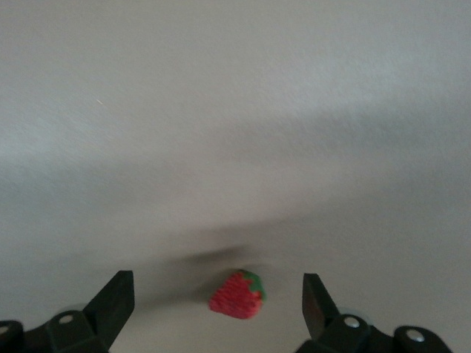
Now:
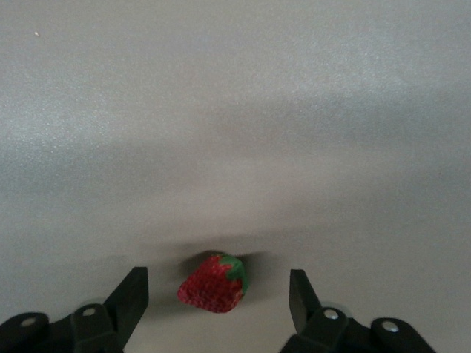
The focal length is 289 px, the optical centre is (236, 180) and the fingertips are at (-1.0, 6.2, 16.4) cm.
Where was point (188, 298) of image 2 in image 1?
[218, 307]
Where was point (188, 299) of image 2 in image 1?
[218, 308]
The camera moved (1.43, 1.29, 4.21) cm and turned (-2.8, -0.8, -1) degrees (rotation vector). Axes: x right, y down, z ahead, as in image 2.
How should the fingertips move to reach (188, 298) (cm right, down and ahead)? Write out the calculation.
Match in image 1: (218, 307)
Lens distortion: small
With the camera's turn undone = (218, 307) rotated by (2.8, 0.8, 1) degrees = (220, 290)
Shift in x = 220 - 188 = 32 px
Pixels from centre = 220 - 236 = -16 px
Depth = (focal length * move right - pixels from centre * move ahead) / shift = (289 * 1.43 - (-16) * 4.21) / 32 = (413.27 - (-67.36)) / 32 = 480.63 / 32 = 15.0 cm
Right of the camera = (x - centre x) * depth / focal length = (188 - 236) * 15.0 / 289 = -2.5 cm
Down from the camera = (y - centre y) * depth / focal length = (298 - 180) * 15.0 / 289 = 6.1 cm
From the fingertips = (right, down, depth) - fingertips = (-2.5, 6.1, 15.0) - (-1.0, 6.2, 16.4) = (-1.5, -0.1, -1.4) cm
Between the fingers? yes
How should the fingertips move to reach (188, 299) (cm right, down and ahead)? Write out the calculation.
Match in image 1: (218, 308)
Lens distortion: small
With the camera's turn undone = (218, 308) rotated by (2.8, 0.8, 1) degrees = (220, 291)
Shift in x = 220 - 188 = 32 px
Pixels from centre = 220 - 236 = -16 px
Depth = (focal length * move right - pixels from centre * move ahead) / shift = (289 * 1.43 - (-16) * 4.21) / 32 = (413.27 - (-67.36)) / 32 = 480.63 / 32 = 15.0 cm
Right of the camera = (x - centre x) * depth / focal length = (188 - 236) * 15.0 / 289 = -2.5 cm
Down from the camera = (y - centre y) * depth / focal length = (299 - 180) * 15.0 / 289 = 6.2 cm
From the fingertips = (right, down, depth) - fingertips = (-2.5, 6.2, 15.0) - (-1.0, 6.2, 16.4) = (-1.5, 0.0, -1.4) cm
Between the fingers? yes
